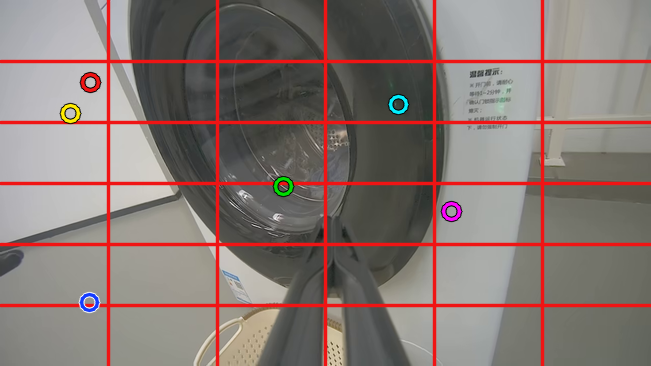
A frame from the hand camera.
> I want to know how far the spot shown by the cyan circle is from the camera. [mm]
The depth is 180 mm.
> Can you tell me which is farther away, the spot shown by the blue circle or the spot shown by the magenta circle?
The farther one is the spot shown by the blue circle.
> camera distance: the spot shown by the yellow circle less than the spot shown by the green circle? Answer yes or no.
No
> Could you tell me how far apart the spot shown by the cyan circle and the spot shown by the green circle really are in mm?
Straight line: 300 mm.
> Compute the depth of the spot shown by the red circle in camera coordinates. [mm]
I'd say 1149 mm.
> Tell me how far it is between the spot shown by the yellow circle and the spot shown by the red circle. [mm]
Around 179 mm.
